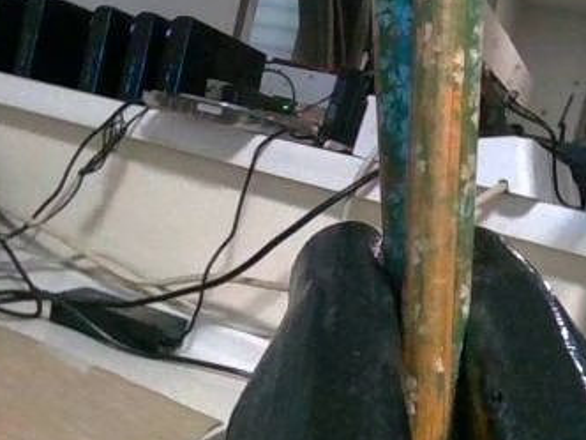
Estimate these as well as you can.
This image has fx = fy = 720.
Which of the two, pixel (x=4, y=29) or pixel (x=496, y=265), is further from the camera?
pixel (x=4, y=29)
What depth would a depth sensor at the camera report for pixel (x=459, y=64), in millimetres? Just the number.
71
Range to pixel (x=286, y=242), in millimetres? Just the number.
709
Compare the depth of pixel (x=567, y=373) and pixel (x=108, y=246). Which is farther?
pixel (x=108, y=246)
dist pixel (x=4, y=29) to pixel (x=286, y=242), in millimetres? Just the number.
516
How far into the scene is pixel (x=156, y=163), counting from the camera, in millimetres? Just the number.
794
